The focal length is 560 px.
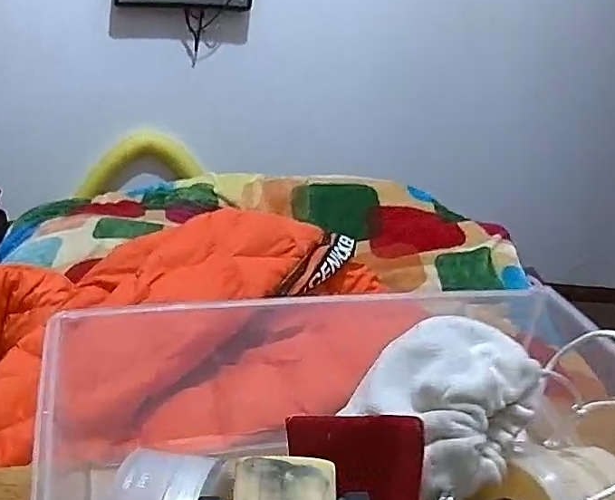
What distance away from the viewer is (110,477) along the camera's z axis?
22.0 cm

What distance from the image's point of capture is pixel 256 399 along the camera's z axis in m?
0.261

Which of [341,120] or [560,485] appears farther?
[341,120]

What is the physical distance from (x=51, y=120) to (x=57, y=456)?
165.2 cm

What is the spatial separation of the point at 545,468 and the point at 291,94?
168.7 cm

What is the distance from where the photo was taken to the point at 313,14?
1663mm

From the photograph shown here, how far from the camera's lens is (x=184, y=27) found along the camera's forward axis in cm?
157.9

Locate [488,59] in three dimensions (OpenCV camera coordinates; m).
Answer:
(0.639, -0.708, 1.853)

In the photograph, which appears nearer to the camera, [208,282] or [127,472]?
[127,472]

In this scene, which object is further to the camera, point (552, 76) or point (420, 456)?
point (552, 76)

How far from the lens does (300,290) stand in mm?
402

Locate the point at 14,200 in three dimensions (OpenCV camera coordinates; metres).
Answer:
(-0.925, -0.197, 1.608)

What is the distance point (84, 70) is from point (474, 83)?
1.286 metres

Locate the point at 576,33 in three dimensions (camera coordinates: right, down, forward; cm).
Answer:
(102.6, -89.4, 188.0)

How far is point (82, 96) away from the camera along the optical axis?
5.150ft

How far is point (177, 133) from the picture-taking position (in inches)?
66.87

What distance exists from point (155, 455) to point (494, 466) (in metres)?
0.111

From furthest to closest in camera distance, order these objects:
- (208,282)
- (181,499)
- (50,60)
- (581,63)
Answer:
(581,63)
(50,60)
(208,282)
(181,499)

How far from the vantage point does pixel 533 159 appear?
205.6 centimetres

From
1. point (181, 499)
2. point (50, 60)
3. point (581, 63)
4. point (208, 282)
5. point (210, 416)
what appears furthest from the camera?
point (581, 63)

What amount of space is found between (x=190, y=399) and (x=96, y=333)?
5.8cm

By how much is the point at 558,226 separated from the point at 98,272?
7.208 feet

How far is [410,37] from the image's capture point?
1.764 m
